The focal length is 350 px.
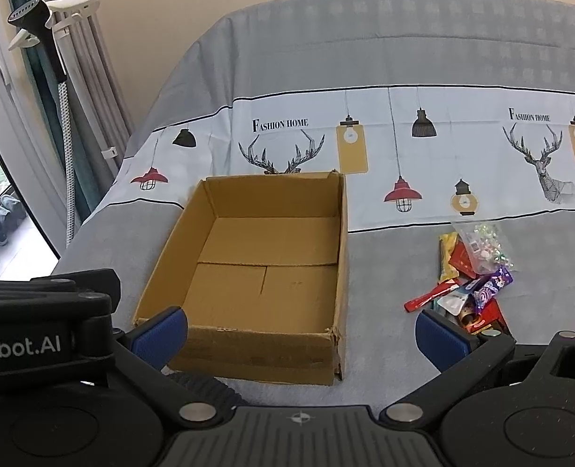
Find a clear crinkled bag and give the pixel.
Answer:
(483,241)

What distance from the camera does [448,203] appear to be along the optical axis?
0.688 m

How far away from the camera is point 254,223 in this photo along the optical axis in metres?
0.722

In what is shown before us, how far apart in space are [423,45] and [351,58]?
7.10 inches

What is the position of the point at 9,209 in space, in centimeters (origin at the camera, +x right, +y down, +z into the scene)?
(-199.3, -16.1, 192.8)

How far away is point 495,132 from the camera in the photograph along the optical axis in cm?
69.1

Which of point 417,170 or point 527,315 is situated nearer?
point 527,315

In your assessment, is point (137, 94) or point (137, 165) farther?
point (137, 94)

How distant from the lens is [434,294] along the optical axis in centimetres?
53.7

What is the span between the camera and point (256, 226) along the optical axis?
71.8 centimetres

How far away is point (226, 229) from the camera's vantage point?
72.0cm

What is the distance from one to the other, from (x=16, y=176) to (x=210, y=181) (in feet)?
2.590

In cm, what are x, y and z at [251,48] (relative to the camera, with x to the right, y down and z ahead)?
(-9.4, -45.2, 77.7)

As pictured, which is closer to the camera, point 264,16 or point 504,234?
point 504,234

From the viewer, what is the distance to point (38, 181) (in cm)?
99.3

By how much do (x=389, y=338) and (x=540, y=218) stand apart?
0.450 meters

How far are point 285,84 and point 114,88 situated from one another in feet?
2.330

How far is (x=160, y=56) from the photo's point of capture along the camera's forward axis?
3.315 ft
